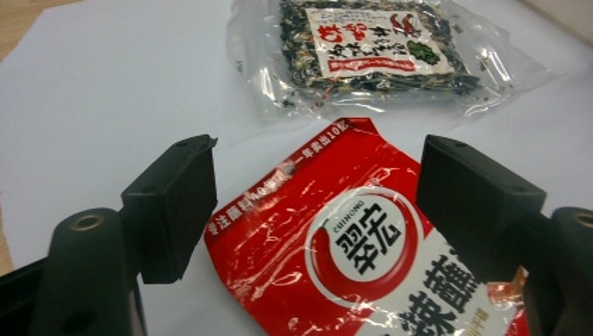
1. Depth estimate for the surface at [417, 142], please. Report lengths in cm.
24.0cm
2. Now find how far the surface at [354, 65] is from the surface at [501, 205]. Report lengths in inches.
8.0in
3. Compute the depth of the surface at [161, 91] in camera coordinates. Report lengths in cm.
23.9cm
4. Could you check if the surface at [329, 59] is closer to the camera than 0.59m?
yep
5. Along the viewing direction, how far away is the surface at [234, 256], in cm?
16.7cm
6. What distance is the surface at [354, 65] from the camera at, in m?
0.255m
